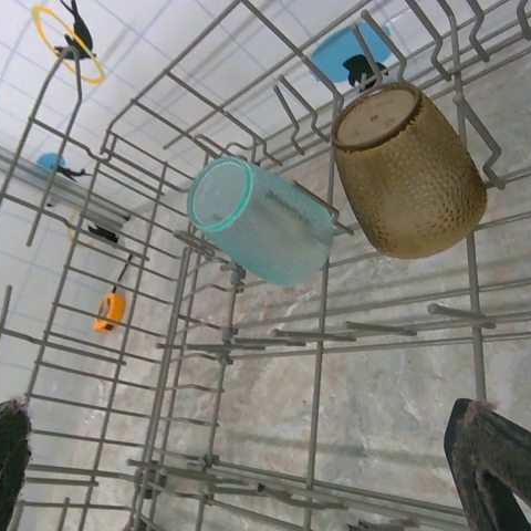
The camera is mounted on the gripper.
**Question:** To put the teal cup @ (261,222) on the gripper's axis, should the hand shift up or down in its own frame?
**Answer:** down

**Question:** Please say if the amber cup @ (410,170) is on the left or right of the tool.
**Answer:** right

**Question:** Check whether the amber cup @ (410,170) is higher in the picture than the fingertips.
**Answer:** yes

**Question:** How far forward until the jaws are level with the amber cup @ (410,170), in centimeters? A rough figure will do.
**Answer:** 15 cm

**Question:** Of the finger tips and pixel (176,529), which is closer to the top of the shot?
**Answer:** the finger tips

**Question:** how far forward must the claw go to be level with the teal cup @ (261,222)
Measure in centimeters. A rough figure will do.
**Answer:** 20 cm

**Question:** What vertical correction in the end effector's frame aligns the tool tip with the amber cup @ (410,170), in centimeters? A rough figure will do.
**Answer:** up by 2 cm

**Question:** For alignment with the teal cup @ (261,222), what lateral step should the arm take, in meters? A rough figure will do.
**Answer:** right by 0.02 m

